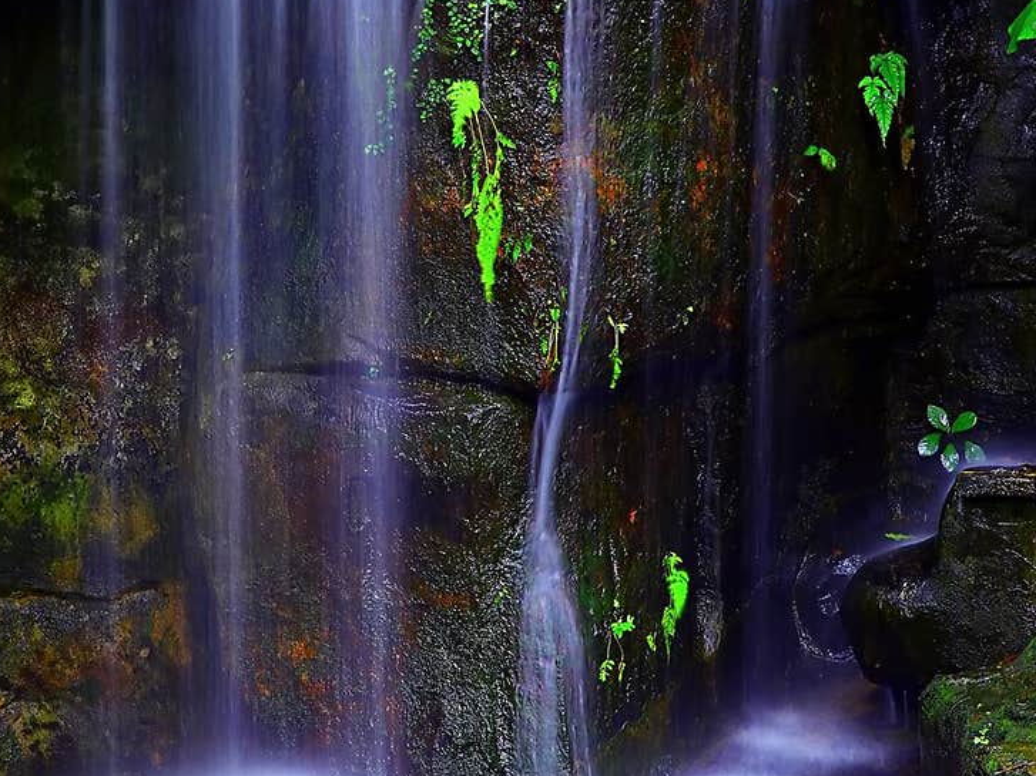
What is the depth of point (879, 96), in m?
7.070
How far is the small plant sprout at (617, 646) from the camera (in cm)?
632.0
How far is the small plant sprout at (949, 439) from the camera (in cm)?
777.3
